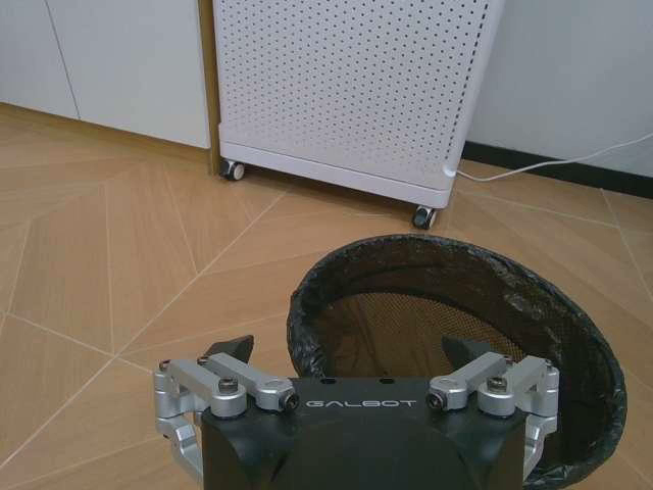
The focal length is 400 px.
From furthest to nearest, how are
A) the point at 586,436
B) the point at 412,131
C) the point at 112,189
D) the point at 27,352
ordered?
the point at 112,189 → the point at 412,131 → the point at 27,352 → the point at 586,436

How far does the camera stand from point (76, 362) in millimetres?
549

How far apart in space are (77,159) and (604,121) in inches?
55.81

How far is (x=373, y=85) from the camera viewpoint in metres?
0.780

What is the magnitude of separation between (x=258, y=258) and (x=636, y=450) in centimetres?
63.7

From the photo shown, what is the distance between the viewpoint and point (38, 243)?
0.756m

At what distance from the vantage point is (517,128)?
1.172 m

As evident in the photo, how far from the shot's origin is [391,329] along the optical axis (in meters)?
0.421

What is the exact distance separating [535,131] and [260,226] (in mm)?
857

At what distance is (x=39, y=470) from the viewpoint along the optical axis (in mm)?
437

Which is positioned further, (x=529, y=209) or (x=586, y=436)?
(x=529, y=209)

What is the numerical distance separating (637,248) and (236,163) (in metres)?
0.969

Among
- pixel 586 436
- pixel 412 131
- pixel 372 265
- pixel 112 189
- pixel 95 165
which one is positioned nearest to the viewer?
pixel 586 436

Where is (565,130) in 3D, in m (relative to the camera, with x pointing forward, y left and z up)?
(1.132, -0.676, 0.349)

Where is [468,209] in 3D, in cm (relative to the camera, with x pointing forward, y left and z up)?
(100.8, -35.4, 10.8)

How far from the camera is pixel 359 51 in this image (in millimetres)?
756

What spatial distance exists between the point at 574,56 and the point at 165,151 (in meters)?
1.105

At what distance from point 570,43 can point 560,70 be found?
0.217ft

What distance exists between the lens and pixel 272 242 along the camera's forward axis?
2.696ft

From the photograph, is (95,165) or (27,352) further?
(95,165)

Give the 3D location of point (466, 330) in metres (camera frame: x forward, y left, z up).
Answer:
(0.409, -0.142, -0.079)

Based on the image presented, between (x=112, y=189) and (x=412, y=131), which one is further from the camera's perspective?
(x=112, y=189)

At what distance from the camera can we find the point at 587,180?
1.174m
